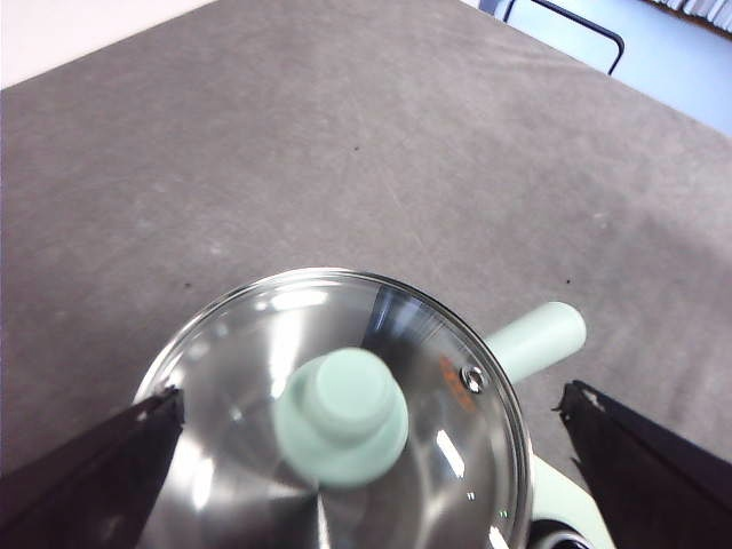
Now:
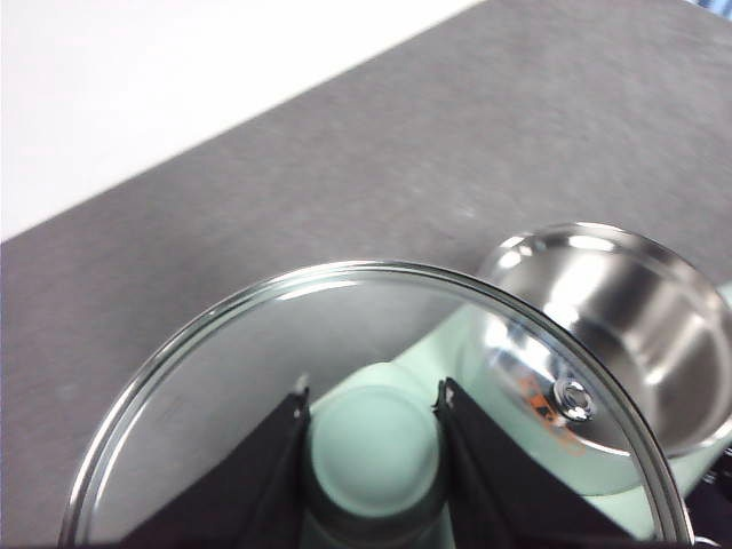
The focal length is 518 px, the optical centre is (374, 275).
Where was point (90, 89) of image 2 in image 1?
out of view
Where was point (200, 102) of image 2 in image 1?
out of view
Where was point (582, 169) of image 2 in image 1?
[354, 185]
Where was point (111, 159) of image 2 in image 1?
out of view
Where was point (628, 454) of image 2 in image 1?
moved
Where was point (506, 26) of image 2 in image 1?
[268, 20]
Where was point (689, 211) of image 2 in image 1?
[468, 225]
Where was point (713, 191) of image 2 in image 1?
[491, 201]
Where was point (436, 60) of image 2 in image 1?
[181, 56]
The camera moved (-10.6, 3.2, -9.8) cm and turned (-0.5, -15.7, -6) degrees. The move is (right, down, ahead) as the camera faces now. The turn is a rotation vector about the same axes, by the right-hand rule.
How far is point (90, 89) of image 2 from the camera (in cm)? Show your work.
Same point in image 1: out of view, so can't triangulate
Depth: about 47.7 cm
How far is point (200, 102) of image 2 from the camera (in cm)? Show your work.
Same point in image 1: out of view, so can't triangulate
Depth: about 56.9 cm
